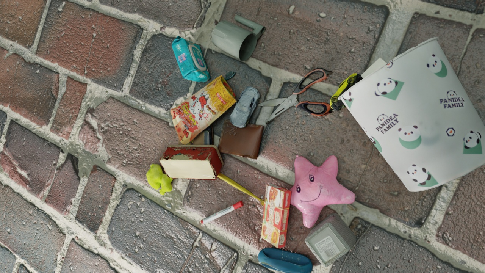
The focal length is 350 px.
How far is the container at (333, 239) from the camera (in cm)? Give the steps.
Endpoints: (313, 253), (348, 226)
Physical size ≈ 10.8 cm
Size in pixels = √((348 - 313)² + (253 - 226)²) = 44 px
Depth = focal length × physical size / size in pixels = 350 × 10.8 / 44 = 85.9 cm
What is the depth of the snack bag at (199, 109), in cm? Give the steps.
Endpoints: (174, 128), (232, 89)
Physical size ≈ 20.3 cm
Size in pixels = √((232 - 174)² + (128 - 89)²) = 70 px
Depth = focal length × physical size / size in pixels = 350 × 20.3 / 70 = 101.5 cm
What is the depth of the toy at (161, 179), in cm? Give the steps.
Endpoints: (150, 166), (172, 189)
Physical size ≈ 10.2 cm
Size in pixels = √((172 - 150)² + (189 - 166)²) = 32 px
Depth = focal length × physical size / size in pixels = 350 × 10.2 / 32 = 111.6 cm
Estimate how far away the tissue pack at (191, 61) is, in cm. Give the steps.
Endpoints: (182, 37), (198, 82)
Physical size ≈ 14.0 cm
Size in pixels = √((198 - 182)² + (82 - 37)²) = 48 px
Depth = focal length × physical size / size in pixels = 350 × 14.0 / 48 = 102.1 cm
